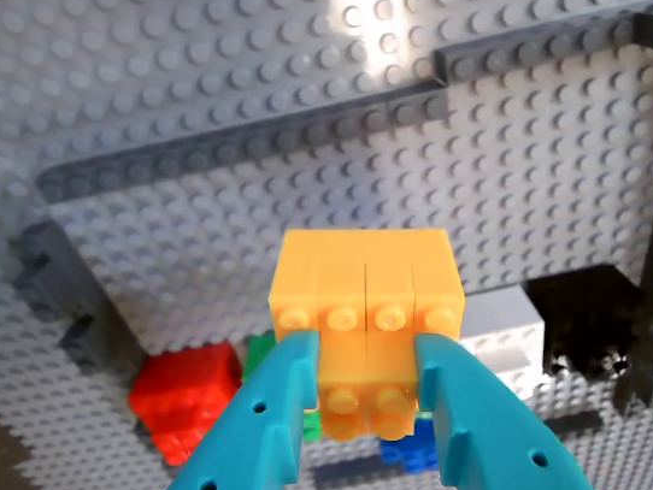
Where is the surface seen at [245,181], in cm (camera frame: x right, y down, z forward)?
(-2.3, -1.8, 12.0)

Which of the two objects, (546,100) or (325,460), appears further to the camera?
(325,460)

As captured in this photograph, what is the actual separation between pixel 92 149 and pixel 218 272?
0.049 m

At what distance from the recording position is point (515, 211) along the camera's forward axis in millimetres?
131

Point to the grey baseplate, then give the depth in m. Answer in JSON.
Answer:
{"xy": [199, 54], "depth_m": 0.100}

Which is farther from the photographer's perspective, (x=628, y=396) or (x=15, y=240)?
(x=628, y=396)

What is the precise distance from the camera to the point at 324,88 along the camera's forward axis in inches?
4.22

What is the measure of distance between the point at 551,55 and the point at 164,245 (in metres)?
0.116

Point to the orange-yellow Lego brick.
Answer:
(366, 306)

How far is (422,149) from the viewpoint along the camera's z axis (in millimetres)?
118

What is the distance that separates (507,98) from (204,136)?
0.266 ft

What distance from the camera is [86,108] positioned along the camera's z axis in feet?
0.347

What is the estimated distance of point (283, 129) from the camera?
0.103m

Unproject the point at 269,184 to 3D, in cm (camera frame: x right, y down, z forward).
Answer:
(-1.6, -1.7, 12.0)

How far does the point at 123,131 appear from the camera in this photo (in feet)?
0.362

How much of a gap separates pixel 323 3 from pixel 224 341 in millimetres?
112

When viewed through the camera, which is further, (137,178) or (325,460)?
(325,460)

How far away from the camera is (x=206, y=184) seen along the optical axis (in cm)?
12.0

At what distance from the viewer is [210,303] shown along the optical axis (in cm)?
14.3
